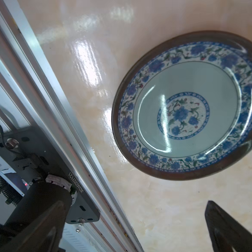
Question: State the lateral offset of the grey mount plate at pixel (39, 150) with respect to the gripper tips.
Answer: 11.7 cm to the left

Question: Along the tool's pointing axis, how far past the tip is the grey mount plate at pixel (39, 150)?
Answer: Around 8.6 cm

